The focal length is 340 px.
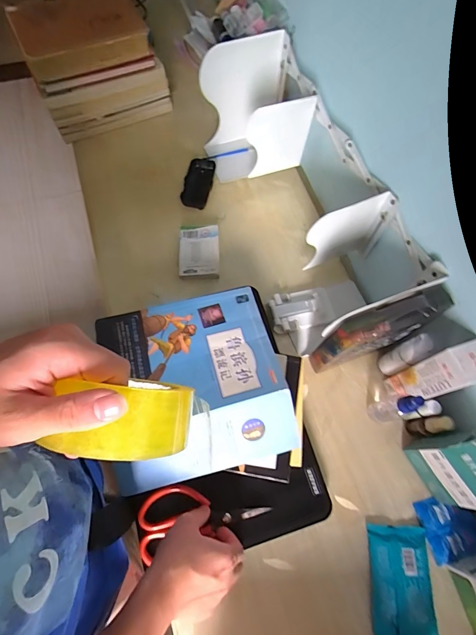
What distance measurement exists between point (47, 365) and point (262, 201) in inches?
22.23

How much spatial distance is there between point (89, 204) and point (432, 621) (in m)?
0.848

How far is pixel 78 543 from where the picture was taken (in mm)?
267

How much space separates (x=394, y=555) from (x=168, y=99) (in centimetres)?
89.2

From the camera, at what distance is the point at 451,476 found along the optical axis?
43.4 cm

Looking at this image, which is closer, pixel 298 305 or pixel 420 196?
pixel 298 305

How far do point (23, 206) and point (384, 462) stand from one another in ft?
5.526

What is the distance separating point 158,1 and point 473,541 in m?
1.289

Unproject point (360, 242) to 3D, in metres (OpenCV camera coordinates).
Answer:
(0.201, -0.122, 0.565)

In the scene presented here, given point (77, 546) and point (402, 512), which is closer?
point (77, 546)

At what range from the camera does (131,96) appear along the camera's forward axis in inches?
27.04

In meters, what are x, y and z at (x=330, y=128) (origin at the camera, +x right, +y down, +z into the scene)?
(0.145, -0.297, 0.541)

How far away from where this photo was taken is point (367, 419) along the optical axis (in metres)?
0.531

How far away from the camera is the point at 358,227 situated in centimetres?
52.8

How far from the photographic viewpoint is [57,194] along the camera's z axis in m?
1.569

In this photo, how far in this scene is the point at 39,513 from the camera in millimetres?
240

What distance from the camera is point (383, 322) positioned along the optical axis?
0.401 m

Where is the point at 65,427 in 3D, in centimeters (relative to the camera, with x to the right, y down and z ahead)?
(-9.6, 6.1, 19.2)

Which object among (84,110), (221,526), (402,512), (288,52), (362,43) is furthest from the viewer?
(362,43)

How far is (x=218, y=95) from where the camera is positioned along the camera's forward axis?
639mm

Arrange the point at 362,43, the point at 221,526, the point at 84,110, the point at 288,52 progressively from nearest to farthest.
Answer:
1. the point at 221,526
2. the point at 288,52
3. the point at 84,110
4. the point at 362,43

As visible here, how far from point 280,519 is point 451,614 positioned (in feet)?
0.840
